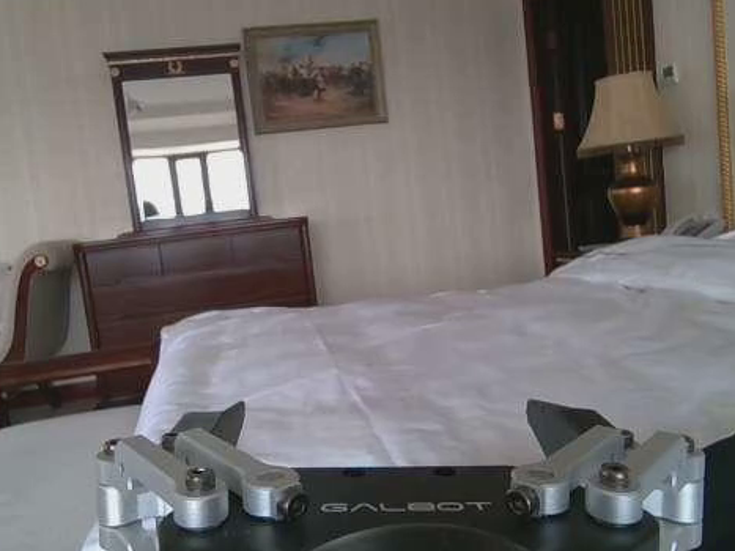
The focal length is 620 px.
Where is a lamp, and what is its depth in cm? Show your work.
Pixel: (631, 122)
Opposite edges: (596, 81), (657, 198)
Size in the image = sqrt((657 - 596)^2 + (198 - 81)^2) = 132 px
Physical size: about 57.2 cm
Depth = focal length * physical size / size in the image = 620 * 57.2 / 132 = 268.7 cm
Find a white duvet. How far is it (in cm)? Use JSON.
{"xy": [657, 332], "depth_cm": 103.3}
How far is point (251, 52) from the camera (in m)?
3.580
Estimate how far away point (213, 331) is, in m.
1.519
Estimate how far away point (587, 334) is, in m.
1.062
